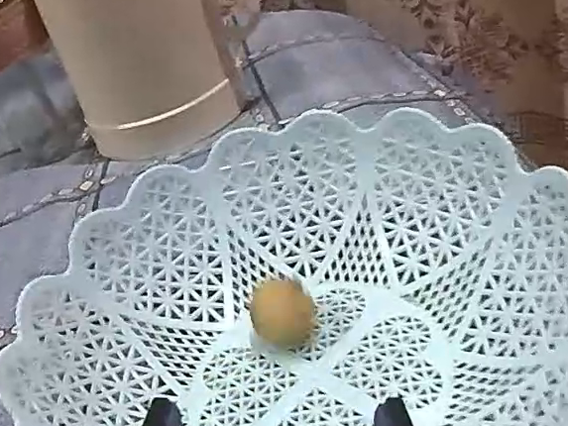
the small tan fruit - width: 1.0 inches
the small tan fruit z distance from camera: 9.4 inches
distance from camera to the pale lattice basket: 9.4 inches
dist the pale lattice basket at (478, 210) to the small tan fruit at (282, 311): 3.5 inches
